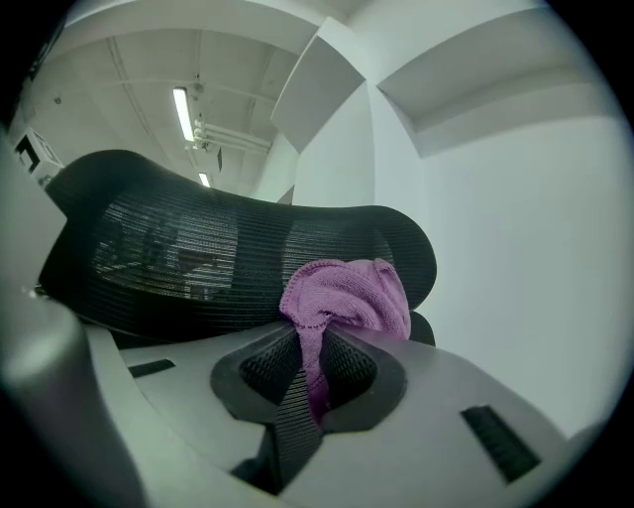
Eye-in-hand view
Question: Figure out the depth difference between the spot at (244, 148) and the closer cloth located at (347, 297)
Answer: around 2.102 metres

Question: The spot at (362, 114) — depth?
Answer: around 0.246 metres

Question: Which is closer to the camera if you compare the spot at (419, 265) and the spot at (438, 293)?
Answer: the spot at (419, 265)

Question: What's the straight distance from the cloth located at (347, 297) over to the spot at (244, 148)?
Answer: around 3.013 metres

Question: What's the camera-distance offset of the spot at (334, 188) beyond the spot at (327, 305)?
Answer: around 0.214 metres

